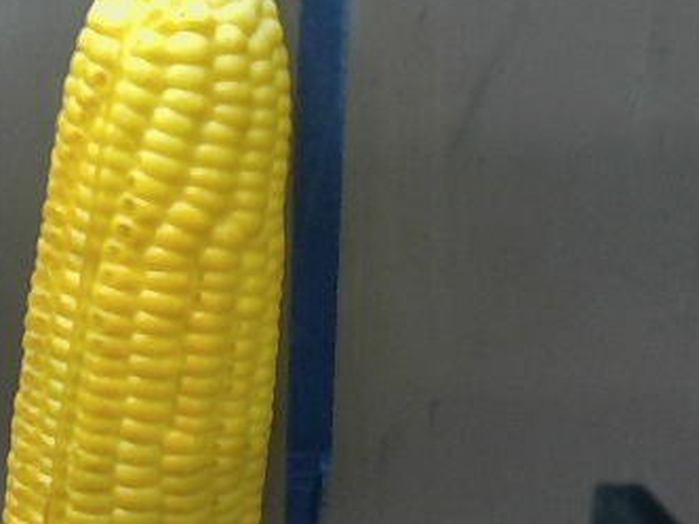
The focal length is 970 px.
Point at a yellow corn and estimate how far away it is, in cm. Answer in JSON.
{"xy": [146, 394], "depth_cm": 16.8}
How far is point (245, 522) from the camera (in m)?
0.185
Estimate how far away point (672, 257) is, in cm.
19.8
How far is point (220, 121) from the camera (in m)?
0.165
